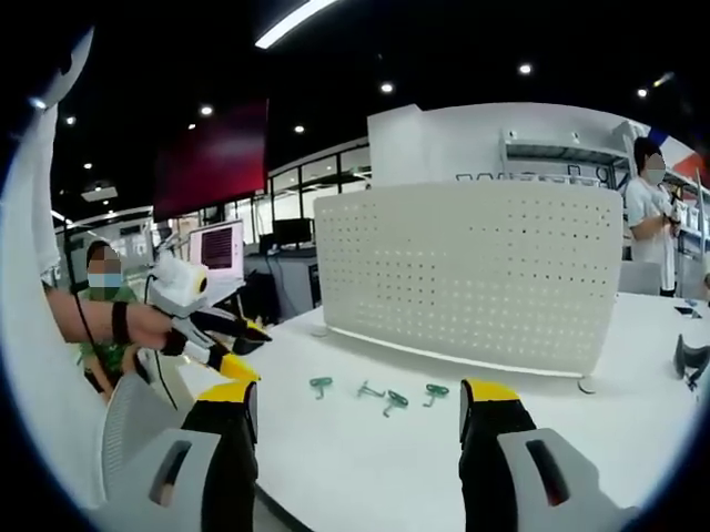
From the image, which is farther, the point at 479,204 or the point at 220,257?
the point at 220,257

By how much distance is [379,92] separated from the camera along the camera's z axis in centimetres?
251.6

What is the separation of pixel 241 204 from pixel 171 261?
6.27m

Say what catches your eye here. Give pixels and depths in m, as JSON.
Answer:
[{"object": "table", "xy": [367, 454], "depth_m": 0.252}, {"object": "pegboard", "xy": [477, 277], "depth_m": 0.401}]

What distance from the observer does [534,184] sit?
0.30 meters

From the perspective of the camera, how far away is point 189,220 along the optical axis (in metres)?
4.05

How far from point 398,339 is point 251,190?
24.15 inches

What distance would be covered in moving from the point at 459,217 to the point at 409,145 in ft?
8.52

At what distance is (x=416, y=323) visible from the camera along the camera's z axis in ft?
1.64

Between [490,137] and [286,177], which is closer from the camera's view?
[490,137]

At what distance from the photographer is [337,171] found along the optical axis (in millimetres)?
3966

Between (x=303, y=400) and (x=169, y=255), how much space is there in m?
0.32

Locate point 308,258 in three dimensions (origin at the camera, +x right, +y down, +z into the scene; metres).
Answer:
(-0.514, -0.160, 2.370)

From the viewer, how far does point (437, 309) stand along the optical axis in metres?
0.46

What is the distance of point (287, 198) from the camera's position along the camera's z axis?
4899 millimetres

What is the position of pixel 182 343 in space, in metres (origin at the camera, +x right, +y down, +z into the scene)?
(-0.248, 0.097, 0.251)

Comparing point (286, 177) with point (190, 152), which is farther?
point (286, 177)

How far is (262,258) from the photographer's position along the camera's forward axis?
2.66 meters
